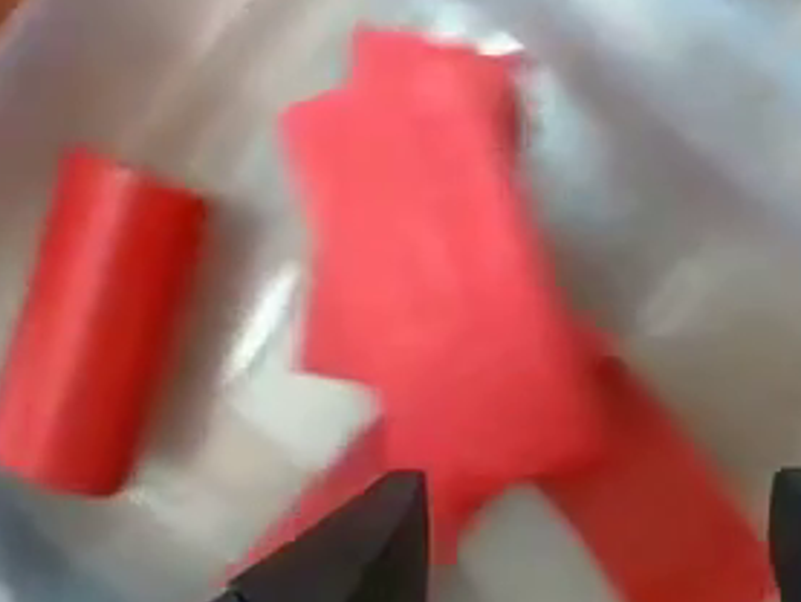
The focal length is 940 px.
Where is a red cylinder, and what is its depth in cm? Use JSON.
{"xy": [102, 360], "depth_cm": 18.9}
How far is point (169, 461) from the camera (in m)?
0.21
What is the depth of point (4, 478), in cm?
21.3
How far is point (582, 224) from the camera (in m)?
0.19
